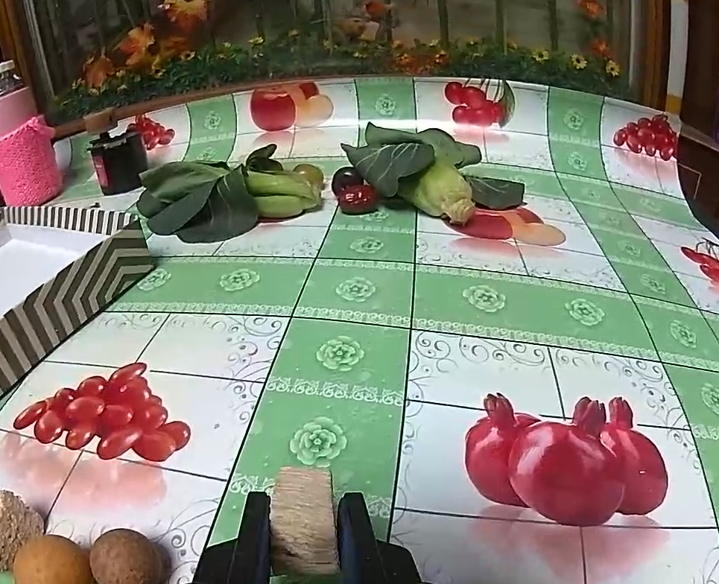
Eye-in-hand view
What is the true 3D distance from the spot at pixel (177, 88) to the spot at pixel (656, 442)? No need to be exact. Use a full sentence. Going straight from the spot at pixel (177, 88) to the spot at pixel (656, 442) covers 51 inches.
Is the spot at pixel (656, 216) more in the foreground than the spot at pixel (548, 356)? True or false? False.
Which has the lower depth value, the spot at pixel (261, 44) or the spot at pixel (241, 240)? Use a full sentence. Between the spot at pixel (261, 44) and the spot at pixel (241, 240), the one more in the foreground is the spot at pixel (241, 240).
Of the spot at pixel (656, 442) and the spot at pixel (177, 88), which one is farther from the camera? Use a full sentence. Between the spot at pixel (177, 88) and the spot at pixel (656, 442), the greater distance from the camera belongs to the spot at pixel (177, 88).
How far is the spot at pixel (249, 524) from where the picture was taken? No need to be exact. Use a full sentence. The spot at pixel (249, 524) lies at roughly 4 inches from the camera.
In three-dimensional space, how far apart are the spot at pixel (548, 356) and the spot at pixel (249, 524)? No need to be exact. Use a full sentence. The spot at pixel (548, 356) and the spot at pixel (249, 524) sit about 6 inches from each other.
